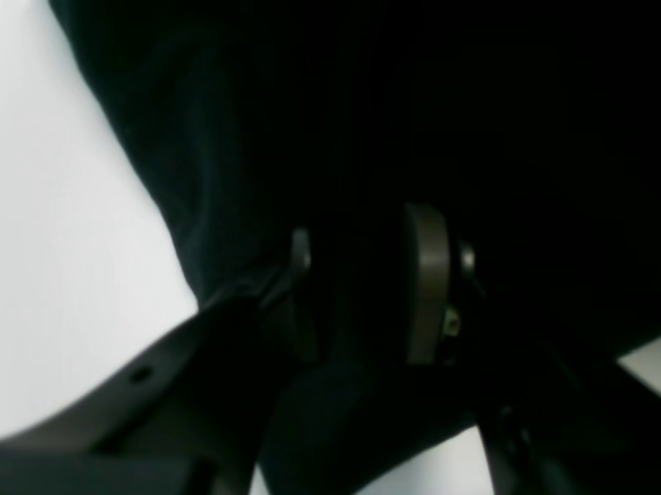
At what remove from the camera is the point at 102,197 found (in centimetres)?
14.9

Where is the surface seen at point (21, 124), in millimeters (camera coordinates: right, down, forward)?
(-112, -45, 152)

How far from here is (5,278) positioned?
6.30 inches

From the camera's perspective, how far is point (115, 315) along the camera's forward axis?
0.501 ft

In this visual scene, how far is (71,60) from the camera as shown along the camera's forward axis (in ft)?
0.477

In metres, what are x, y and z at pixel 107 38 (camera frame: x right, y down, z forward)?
(-0.073, -0.070, 0.135)

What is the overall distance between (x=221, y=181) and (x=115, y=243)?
2.14 inches

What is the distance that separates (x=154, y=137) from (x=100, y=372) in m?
0.093

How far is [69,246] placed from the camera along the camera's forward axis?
0.154 meters

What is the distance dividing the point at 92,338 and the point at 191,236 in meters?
0.063

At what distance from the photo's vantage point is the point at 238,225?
0.127 m

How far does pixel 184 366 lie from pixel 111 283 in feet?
0.349

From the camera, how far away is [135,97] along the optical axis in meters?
0.135

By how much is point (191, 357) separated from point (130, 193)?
10.1cm

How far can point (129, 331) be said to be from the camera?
0.152 meters

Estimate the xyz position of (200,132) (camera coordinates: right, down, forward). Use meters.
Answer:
(-0.042, -0.038, 0.130)

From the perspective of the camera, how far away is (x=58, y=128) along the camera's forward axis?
0.150 metres
